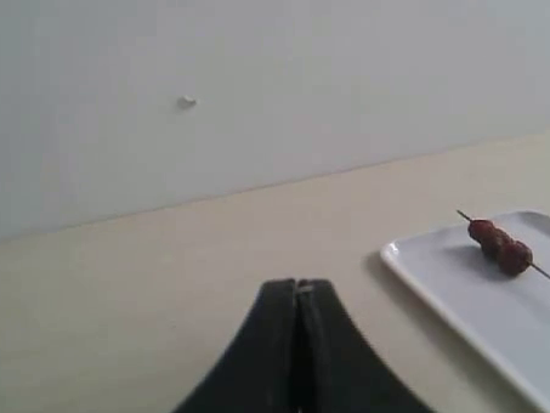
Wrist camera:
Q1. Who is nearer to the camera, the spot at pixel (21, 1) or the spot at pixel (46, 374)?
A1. the spot at pixel (46, 374)

